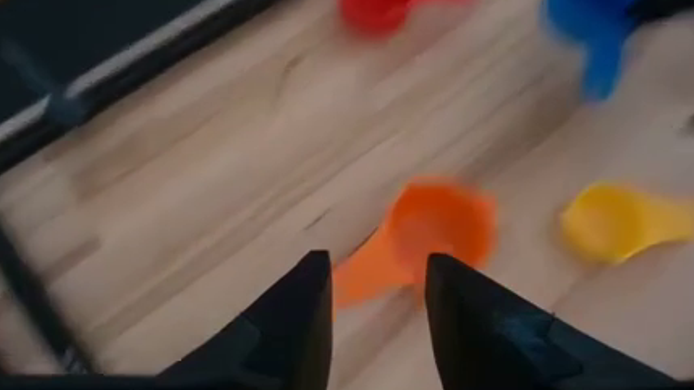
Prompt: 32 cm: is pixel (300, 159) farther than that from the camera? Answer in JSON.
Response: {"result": true}

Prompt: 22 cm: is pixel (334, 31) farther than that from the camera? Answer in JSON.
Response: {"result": true}

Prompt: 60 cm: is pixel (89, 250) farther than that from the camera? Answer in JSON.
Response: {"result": false}

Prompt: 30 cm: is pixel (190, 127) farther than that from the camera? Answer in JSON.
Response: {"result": true}

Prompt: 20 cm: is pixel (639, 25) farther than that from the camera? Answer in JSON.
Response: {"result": true}

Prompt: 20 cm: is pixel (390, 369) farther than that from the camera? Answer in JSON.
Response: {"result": true}

